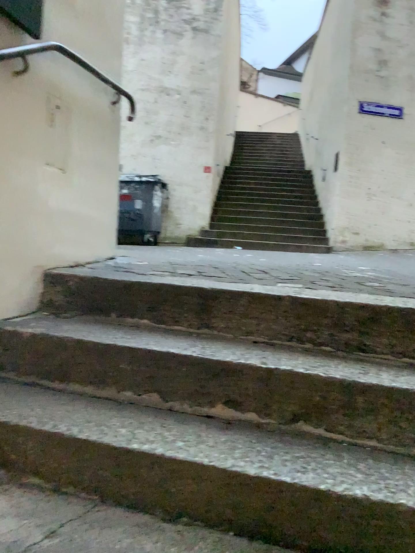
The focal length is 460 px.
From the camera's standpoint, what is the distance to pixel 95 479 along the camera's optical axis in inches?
43.8

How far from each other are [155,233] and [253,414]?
5.44ft

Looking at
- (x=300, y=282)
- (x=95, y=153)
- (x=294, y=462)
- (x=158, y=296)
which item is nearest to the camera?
(x=294, y=462)

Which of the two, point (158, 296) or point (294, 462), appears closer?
point (294, 462)

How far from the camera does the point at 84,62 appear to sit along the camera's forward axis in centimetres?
213

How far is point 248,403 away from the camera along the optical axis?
4.26 feet

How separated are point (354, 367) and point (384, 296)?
48 cm

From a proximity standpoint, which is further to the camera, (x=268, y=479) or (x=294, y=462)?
(x=294, y=462)

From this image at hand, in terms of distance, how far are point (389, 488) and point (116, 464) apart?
626mm

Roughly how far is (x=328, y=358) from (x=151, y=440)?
588 millimetres

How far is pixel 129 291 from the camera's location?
1.69 metres

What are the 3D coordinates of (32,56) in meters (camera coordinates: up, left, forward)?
(0.84, 0.68, 1.80)

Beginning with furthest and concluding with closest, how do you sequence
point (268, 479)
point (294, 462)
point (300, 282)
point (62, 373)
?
point (300, 282) > point (62, 373) > point (294, 462) > point (268, 479)

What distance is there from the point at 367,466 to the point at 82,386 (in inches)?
33.5

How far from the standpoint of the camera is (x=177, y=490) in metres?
1.08

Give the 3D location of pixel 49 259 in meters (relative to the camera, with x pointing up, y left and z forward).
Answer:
(0.05, 0.67, 1.95)

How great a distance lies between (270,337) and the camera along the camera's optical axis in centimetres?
155

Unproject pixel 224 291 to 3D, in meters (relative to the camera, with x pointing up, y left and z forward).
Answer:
(-0.07, -0.06, 1.61)

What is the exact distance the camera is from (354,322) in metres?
1.48

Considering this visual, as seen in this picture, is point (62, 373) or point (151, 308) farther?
point (151, 308)

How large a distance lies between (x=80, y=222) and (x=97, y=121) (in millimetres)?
565

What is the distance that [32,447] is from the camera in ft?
3.81

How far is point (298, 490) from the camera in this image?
1.01 metres
